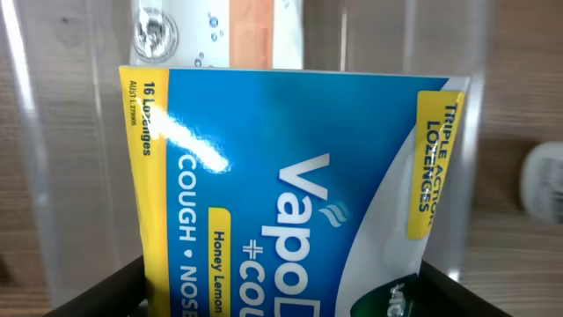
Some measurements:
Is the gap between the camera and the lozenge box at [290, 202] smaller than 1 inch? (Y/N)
N

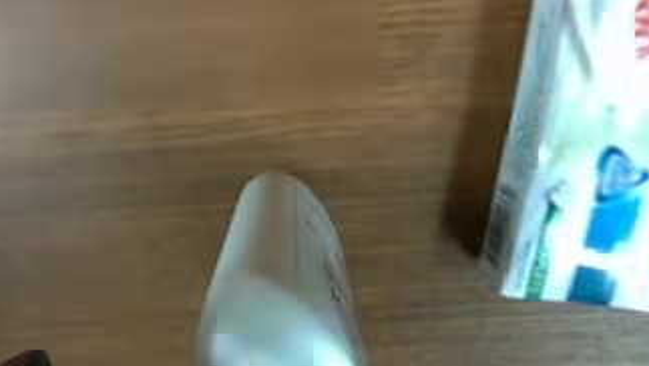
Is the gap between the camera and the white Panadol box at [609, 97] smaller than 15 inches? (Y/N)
Y

